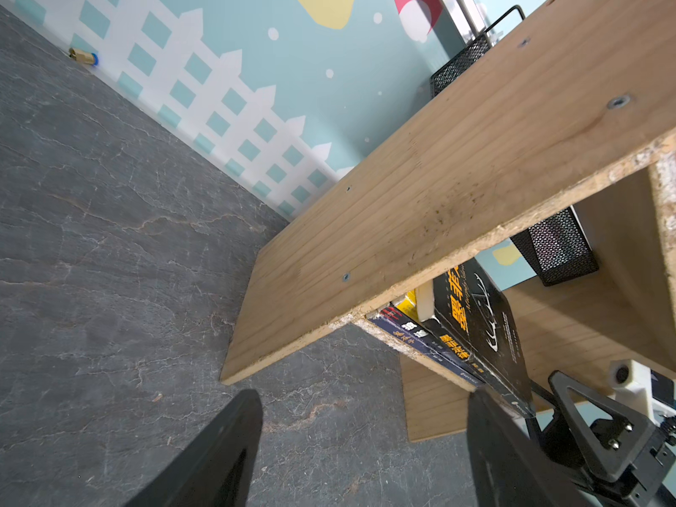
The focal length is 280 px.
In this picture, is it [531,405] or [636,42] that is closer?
[636,42]

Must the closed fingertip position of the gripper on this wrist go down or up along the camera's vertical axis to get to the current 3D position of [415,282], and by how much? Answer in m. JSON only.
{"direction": "up", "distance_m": 0.029}

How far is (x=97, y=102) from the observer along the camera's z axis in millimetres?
401

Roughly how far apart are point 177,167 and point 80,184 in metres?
0.122

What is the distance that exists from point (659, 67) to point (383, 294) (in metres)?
0.205

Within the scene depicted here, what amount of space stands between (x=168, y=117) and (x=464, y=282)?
519 mm

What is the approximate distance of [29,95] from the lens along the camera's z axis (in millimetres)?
347

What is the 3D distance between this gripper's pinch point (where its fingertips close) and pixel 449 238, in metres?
0.134

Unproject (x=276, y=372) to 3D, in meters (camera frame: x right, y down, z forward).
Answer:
(-0.084, 0.154, 0.409)

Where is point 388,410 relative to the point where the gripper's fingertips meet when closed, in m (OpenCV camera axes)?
(0.090, 0.227, 0.442)

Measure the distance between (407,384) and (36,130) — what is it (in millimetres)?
666

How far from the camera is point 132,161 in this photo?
398mm

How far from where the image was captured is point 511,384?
306 millimetres

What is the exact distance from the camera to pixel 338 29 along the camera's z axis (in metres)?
0.394

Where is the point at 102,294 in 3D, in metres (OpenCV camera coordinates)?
(-0.237, 0.038, 0.311)

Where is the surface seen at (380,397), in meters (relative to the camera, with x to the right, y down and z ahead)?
(0.083, 0.254, 0.537)

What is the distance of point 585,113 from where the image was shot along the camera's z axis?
6.20 inches

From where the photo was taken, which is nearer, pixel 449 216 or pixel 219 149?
pixel 449 216

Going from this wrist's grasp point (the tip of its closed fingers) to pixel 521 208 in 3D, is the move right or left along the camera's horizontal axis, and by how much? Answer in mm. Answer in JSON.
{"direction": "right", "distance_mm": 103}

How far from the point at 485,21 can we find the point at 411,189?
1.013 ft

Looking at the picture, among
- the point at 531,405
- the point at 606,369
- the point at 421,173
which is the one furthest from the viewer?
the point at 606,369

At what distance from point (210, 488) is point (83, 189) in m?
0.391

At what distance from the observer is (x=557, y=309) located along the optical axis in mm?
451

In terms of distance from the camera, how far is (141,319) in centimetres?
32.5

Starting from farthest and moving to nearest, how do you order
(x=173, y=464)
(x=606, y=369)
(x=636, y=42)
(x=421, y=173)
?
(x=606, y=369), (x=421, y=173), (x=636, y=42), (x=173, y=464)

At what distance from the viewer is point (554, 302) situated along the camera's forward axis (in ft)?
1.507

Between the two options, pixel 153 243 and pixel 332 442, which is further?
pixel 332 442
